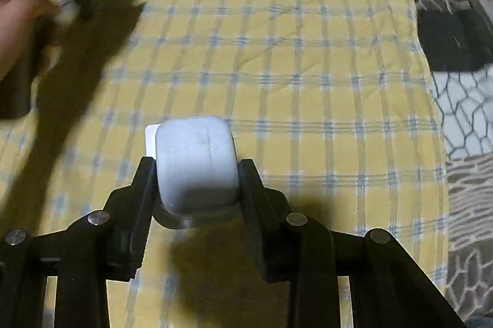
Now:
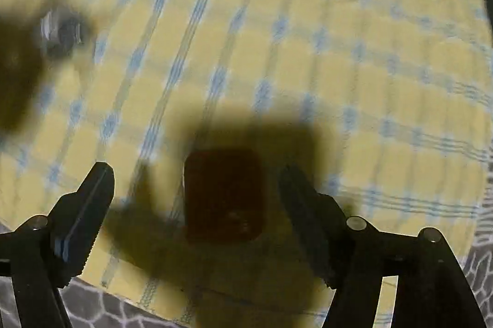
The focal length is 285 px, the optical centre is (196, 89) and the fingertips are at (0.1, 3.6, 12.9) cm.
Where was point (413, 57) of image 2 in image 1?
[347, 116]
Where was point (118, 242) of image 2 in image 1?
[132, 302]
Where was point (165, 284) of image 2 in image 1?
out of view
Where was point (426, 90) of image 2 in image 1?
[364, 139]
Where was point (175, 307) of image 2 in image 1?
out of view
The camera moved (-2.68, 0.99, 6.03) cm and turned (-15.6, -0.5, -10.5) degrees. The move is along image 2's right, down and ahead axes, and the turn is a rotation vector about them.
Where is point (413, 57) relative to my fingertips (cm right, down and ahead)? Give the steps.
Same point in image 1: (347, 116)
Lens distortion: too large to triangulate
Depth by eye: about 16.4 cm
Right of the camera: about 16.1 cm
Down from the camera: about -2.4 cm
From the fingertips = (right, down, depth) - fingertips = (16.1, -2.4, 16.4) - (0.1, 3.6, 12.9) = (16.0, -6.0, 3.5) cm
If I closed now, would that point be between the fingertips? no
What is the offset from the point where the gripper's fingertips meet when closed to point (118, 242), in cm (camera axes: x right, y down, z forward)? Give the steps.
Same point in image 1: (132, 302)
Lens distortion: too large to triangulate
Depth by eye: about 15.8 cm
Right of the camera: about -5.0 cm
Down from the camera: about 9.8 cm
From the fingertips = (right, down, depth) - fingertips = (-5.0, 9.8, 15.8) - (0.1, 3.6, 12.9) = (-5.1, 6.2, 2.9) cm
If I closed now, would that point be between the fingertips? no
